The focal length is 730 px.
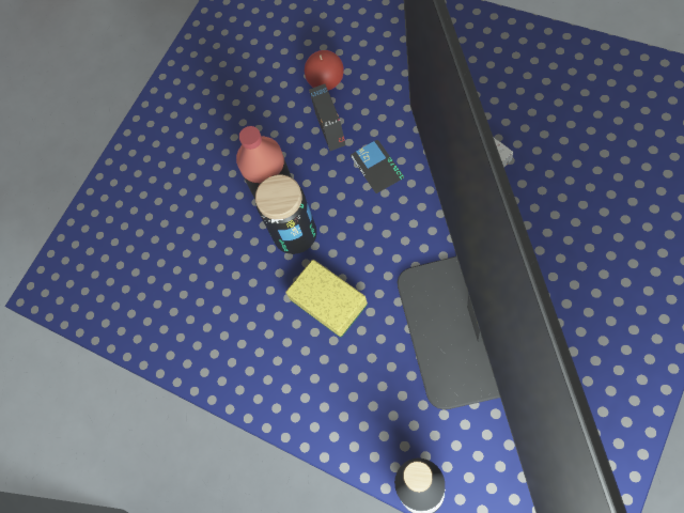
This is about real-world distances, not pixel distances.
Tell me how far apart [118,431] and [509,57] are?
4.841 ft

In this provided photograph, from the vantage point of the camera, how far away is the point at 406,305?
43.55 inches

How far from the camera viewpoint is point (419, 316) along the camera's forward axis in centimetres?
109.7

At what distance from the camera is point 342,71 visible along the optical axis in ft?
4.087

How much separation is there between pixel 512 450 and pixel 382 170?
47.6cm

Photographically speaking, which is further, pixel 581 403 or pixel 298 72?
pixel 298 72

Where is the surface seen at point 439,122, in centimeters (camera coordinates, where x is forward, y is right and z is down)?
(83.6, 11.0, -15.1)

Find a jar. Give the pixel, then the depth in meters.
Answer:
(285, 214), 1.038 meters

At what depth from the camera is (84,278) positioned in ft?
3.932

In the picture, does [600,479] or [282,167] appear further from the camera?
[282,167]

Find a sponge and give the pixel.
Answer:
(327,298)

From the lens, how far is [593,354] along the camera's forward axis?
41.64 inches

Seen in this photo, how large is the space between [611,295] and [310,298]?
1.431 feet

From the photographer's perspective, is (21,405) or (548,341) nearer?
(548,341)

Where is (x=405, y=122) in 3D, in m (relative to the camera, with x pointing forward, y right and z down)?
(1.235, 0.106, -0.224)

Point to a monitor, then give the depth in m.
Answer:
[494,289], 0.754 m

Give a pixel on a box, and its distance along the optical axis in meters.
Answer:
(327, 117), 1.165 meters

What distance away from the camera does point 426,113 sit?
924 millimetres

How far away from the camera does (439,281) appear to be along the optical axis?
1114mm

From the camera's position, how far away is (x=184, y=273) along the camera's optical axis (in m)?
1.180

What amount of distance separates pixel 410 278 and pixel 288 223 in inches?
8.20
